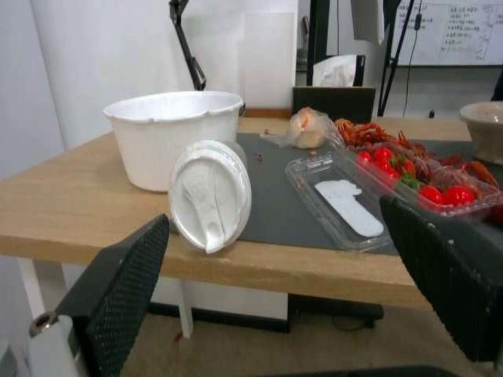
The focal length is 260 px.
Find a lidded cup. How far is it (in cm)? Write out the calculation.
Pixel: (210, 195)
Endpoints: (168, 200), (251, 193)
Apparent size = √((251 − 168)² + (200 − 193)²) = 83 px
Actual size ≈ 8.5 cm
Distance from the camera = focal length × actual size ÷ apparent size = 260 × 8.5 ÷ 83 = 26.6 cm
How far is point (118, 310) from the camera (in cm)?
7.7
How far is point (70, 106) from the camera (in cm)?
100.6
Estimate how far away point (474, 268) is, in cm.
6.8
